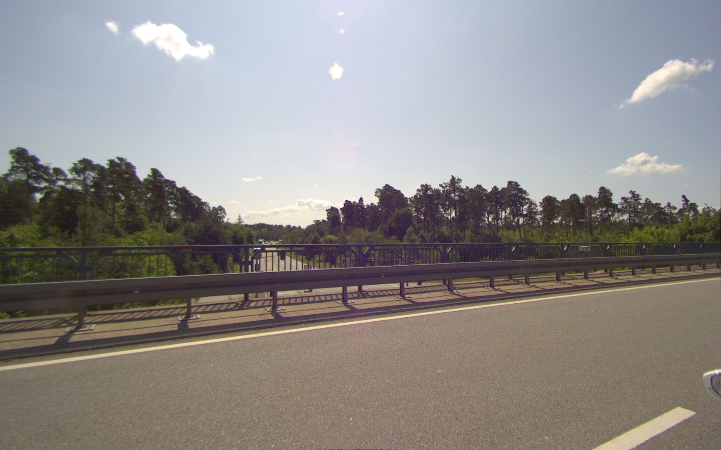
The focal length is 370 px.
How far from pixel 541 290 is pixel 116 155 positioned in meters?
79.8

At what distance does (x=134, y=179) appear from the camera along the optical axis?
70934 millimetres

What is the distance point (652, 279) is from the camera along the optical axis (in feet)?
35.9

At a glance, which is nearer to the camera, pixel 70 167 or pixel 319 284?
pixel 319 284

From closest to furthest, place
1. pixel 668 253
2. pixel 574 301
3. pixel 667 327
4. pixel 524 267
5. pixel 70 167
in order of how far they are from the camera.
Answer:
pixel 667 327, pixel 574 301, pixel 524 267, pixel 668 253, pixel 70 167

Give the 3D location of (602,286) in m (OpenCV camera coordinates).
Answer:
(6.18, 1.47, 9.54)

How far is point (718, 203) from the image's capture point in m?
27.7

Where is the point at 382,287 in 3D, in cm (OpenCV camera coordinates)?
(44, 132, 843)

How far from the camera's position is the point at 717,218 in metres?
27.9

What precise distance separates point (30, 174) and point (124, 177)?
16.3 metres

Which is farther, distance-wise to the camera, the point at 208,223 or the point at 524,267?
the point at 208,223

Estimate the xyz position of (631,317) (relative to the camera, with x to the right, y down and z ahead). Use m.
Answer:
(4.57, 1.47, 6.31)

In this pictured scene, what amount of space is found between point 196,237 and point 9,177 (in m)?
32.6

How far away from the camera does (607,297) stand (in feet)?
26.7

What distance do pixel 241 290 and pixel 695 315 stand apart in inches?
312

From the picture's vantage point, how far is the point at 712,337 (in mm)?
5236

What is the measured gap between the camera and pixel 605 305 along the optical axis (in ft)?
24.0

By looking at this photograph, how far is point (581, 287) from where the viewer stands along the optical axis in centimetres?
926

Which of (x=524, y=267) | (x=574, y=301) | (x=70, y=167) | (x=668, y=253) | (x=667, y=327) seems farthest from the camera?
(x=70, y=167)

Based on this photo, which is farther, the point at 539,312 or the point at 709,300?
the point at 709,300

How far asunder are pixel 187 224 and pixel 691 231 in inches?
3152

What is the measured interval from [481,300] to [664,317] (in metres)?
3.00

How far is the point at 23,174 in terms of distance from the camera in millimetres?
69330
